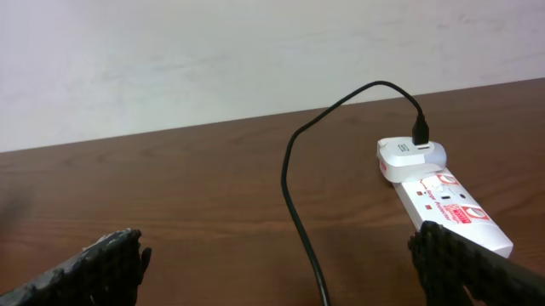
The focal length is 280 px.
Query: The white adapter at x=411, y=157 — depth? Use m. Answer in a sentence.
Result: The distance from the camera to the white adapter at x=411, y=157 comes out to 0.319 m.
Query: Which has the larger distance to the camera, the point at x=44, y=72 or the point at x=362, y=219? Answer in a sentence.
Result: From the camera's viewpoint, the farther of the point at x=44, y=72 and the point at x=362, y=219 is the point at x=44, y=72.
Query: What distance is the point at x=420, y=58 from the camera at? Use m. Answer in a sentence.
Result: The depth of the point at x=420, y=58 is 0.552 m.
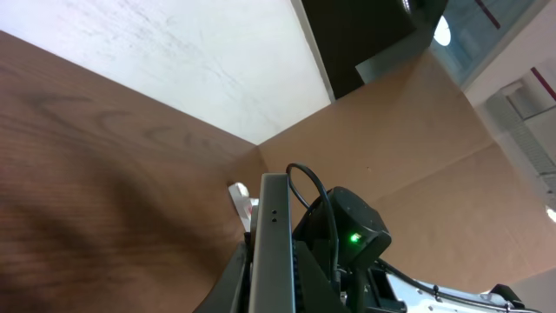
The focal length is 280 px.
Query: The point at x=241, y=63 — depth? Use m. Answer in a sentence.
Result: The distance from the camera to the point at x=241, y=63 comes out to 0.669 m.
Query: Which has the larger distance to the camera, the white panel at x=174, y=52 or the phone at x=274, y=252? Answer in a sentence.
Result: From the camera's viewpoint, the farther of the white panel at x=174, y=52 and the phone at x=274, y=252 is the white panel.
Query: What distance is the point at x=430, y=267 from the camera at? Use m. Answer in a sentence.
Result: The depth of the point at x=430, y=267 is 0.923 m.
